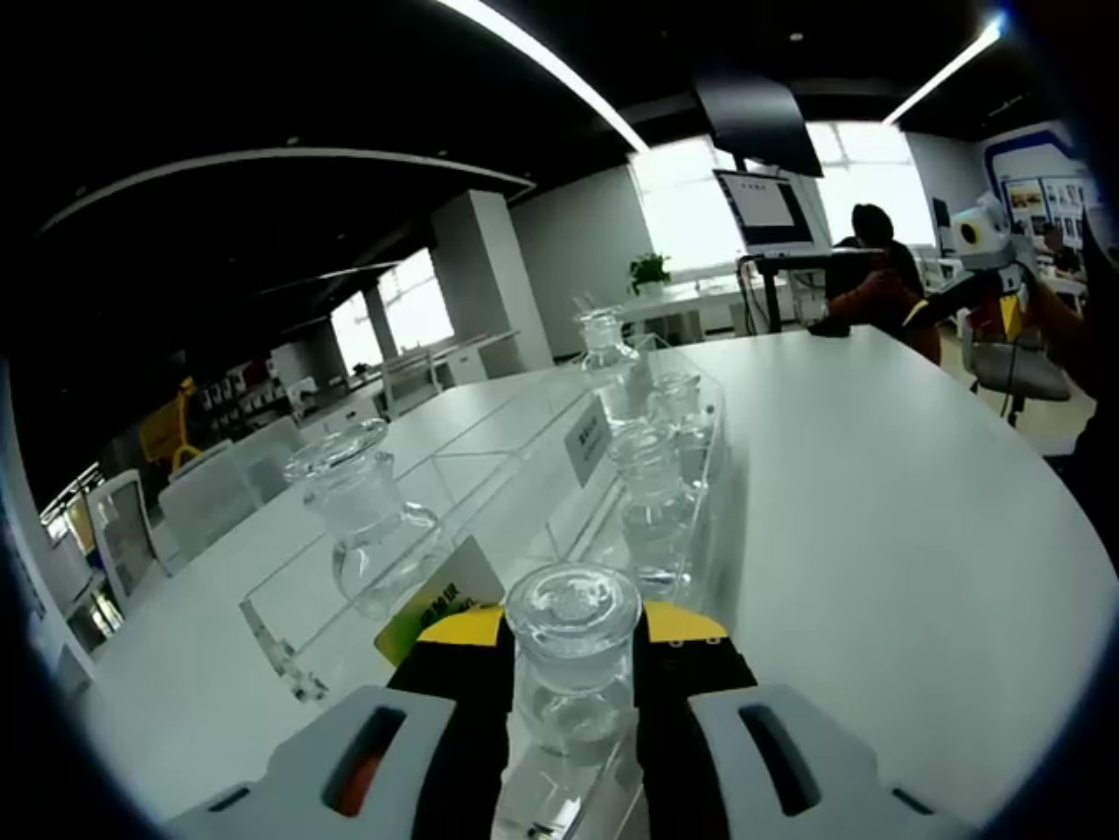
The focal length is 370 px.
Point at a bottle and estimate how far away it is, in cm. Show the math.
Location: (619, 375)
Endpoints: (590, 377), (639, 354)
Apparent size = sqrt((639 - 590)^2 + (377 - 354)^2) = 54 px
Real size: about 4.2 cm
Distance from the camera = focal length * real size / apparent size = 370 * 4.2 / 54 = 28.8 cm
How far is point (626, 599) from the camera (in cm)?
9.7
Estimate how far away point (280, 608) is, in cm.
25.8
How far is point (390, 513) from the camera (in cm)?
10.2
